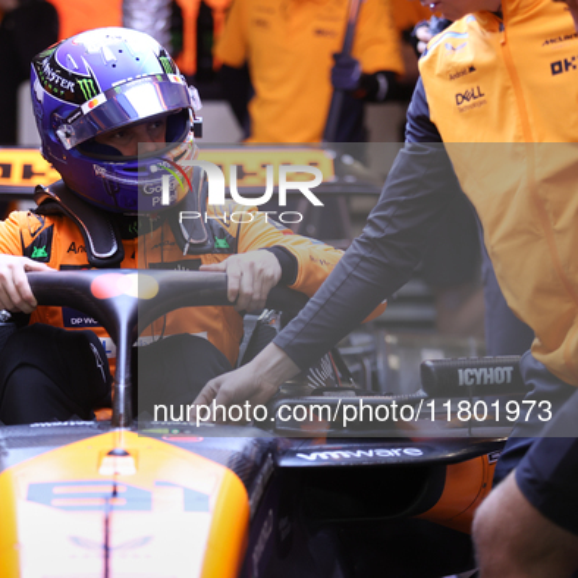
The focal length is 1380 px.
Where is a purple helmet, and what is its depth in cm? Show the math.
Position in the image: (106, 106)
Opposite edges: (78, 34), (153, 211)
Span in pixels = √((153 − 78)² + (211 − 34)²) = 192 px
True span ≈ 32.4 cm
Depth = focal length × true span / span in pixels = 1380 × 32.4 / 192 = 232.9 cm
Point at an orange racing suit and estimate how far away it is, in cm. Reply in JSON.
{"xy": [65, 248], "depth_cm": 236.7}
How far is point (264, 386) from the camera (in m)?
2.09
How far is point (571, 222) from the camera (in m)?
1.82
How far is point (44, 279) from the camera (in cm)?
206.9
